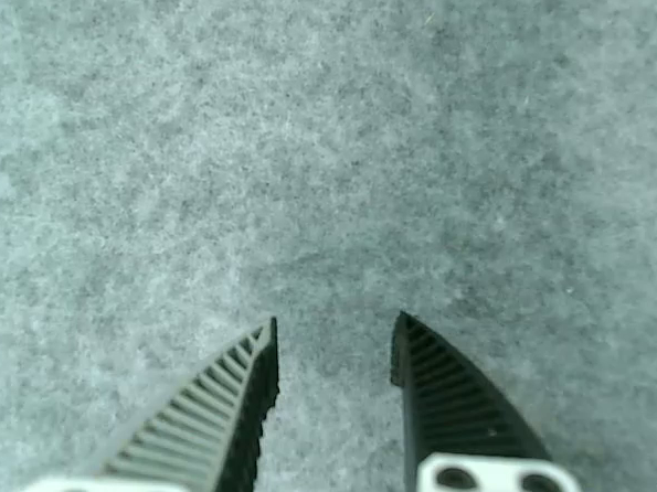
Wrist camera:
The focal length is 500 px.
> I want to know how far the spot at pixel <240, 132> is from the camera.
About 14.4 cm from the camera.
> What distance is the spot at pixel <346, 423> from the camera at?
The depth is 14.3 cm.
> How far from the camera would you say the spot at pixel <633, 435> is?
Its depth is about 14.2 cm.
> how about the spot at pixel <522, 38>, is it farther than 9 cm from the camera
yes
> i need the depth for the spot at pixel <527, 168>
14.3 cm, roughly.
